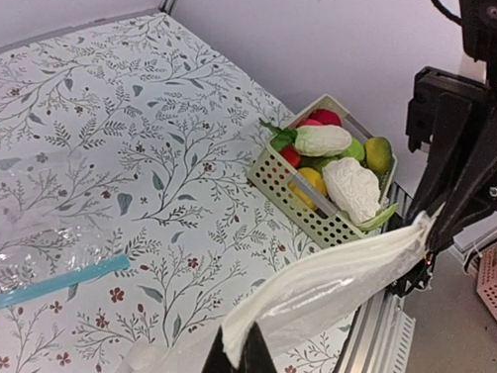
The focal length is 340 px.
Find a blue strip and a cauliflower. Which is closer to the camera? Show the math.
Blue strip: at (8, 298), depth ≈ 26.9 cm
Cauliflower: at (351, 184), depth ≈ 43.4 cm
Comparison: 26.9 < 43.4
Closer to the camera: blue strip
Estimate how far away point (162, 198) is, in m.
0.441
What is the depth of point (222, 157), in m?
0.542
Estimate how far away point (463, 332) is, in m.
0.539
